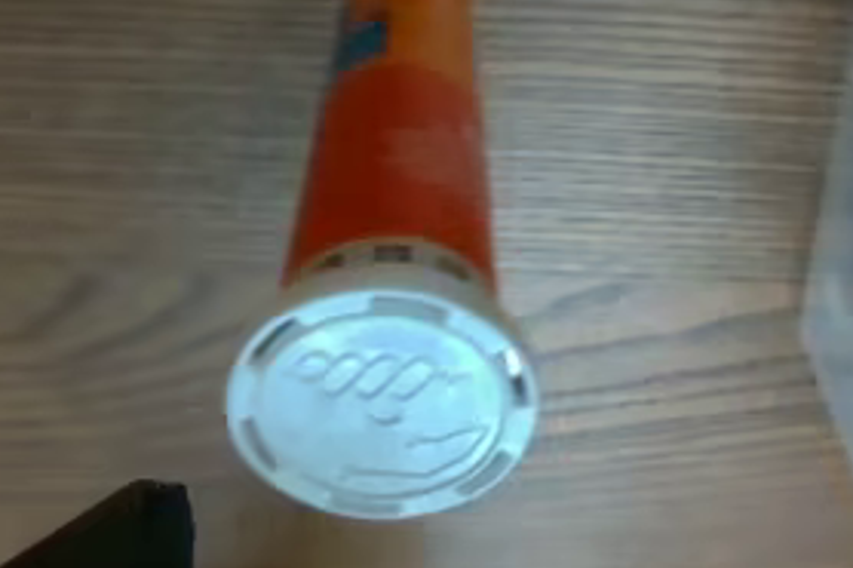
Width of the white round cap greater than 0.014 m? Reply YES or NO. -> YES.
